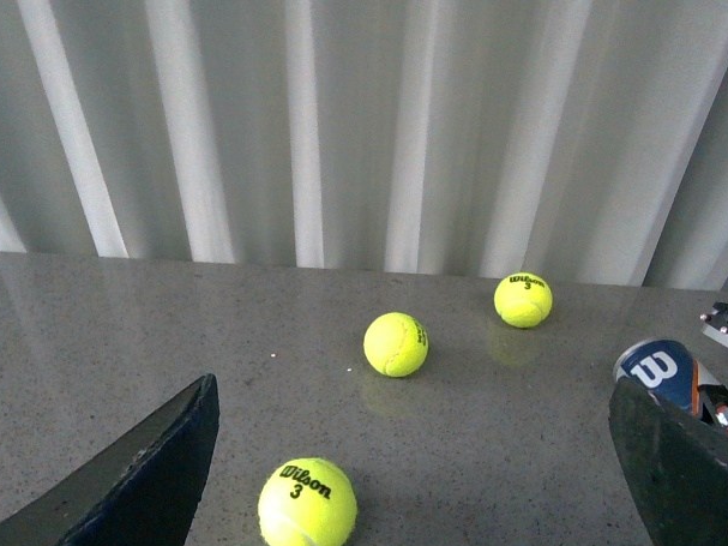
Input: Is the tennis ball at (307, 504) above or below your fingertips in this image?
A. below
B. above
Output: A
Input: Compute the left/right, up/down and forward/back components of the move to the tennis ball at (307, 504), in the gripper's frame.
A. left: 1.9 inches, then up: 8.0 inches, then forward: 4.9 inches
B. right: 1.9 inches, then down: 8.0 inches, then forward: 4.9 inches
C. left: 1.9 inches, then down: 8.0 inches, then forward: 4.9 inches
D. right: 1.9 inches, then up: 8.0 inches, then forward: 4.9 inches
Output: C
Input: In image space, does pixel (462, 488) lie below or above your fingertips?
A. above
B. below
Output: B
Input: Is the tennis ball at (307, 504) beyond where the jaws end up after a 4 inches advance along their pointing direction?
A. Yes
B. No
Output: A
